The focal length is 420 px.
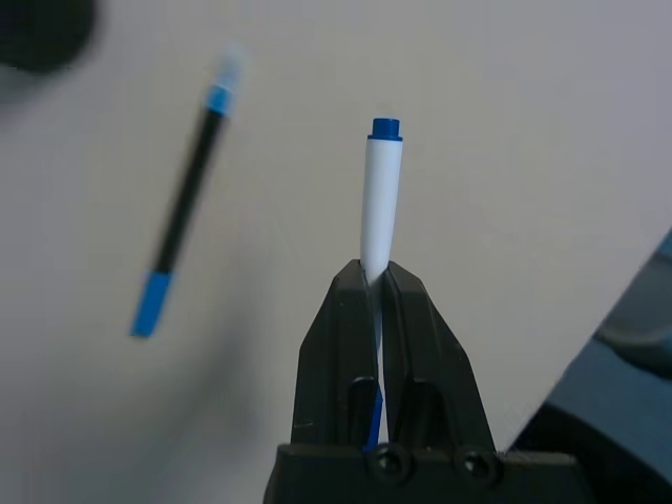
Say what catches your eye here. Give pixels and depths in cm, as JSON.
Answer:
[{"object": "blue cap", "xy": [385, 129], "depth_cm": 11.0}]

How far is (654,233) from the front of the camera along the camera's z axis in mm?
227

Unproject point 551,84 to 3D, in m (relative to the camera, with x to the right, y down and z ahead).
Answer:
(0.116, -0.091, 0.222)

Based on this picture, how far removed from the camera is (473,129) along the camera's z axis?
0.22 meters

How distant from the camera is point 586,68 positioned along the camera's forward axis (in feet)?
0.73

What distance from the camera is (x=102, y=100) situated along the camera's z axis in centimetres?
21.9

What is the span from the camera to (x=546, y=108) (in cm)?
22.3

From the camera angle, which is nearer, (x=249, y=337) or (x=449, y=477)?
(x=449, y=477)

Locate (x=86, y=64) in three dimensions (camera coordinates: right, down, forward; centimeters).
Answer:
(-13.2, -10.0, 21.7)

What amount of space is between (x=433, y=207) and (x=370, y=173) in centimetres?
12.0

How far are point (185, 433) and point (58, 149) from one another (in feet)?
0.56

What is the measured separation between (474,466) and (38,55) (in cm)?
23.3

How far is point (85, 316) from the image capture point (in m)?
0.23

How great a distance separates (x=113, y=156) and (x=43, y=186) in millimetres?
41

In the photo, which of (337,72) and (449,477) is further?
(337,72)

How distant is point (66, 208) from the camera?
222 mm

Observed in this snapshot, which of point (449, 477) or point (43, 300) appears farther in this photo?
point (43, 300)

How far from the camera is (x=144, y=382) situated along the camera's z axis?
0.751 ft
